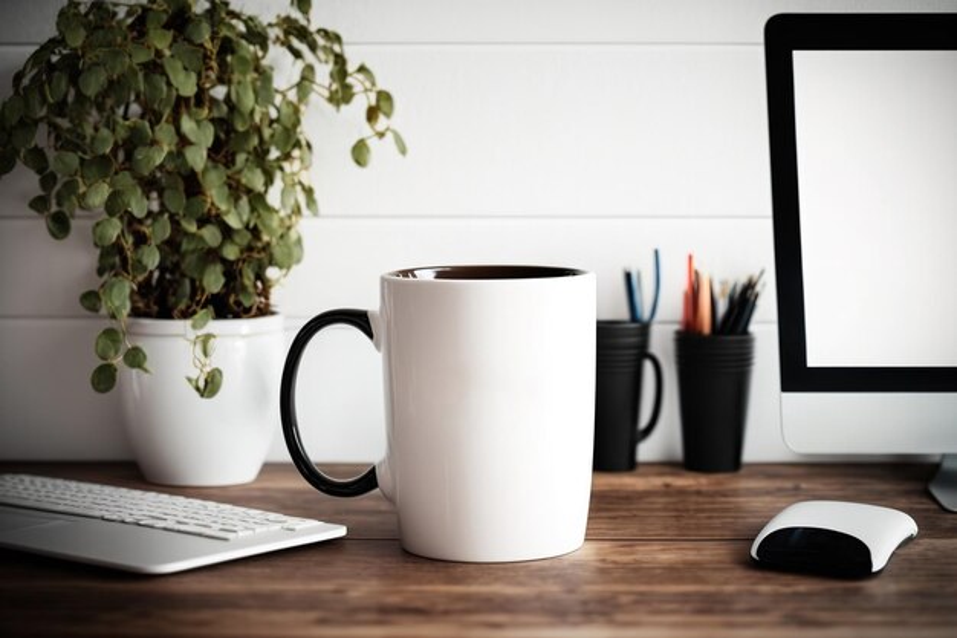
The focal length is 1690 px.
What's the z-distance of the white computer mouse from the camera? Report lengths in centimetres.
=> Depth: 76.1 centimetres.
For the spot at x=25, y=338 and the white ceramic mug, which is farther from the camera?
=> Looks like the spot at x=25, y=338.
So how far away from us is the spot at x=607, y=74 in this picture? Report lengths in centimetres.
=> It's about 97.9 centimetres away.
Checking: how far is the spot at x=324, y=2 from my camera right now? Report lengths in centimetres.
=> It's 97.8 centimetres away.
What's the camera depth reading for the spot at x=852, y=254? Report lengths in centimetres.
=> Its depth is about 86.8 centimetres.
